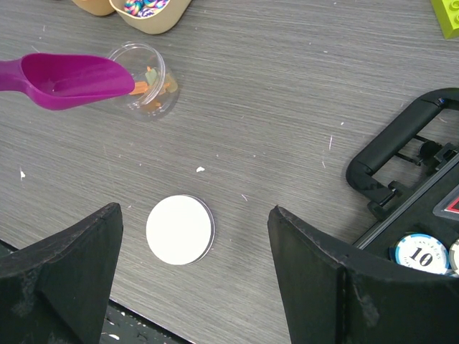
What forward advance puts the fingertips level with the magenta scoop? Report lengths in cm. Tell me briefly.
Estimated 21.2 centimetres.
I need to know whether the round white lid is less than 10 centimetres from the hand's fingertips.
No.
Quick one: lateral offset from the jaws to the magenta scoop? Report lengths in cm. Answer in a sentence.
It comes to 14.2 centimetres left.
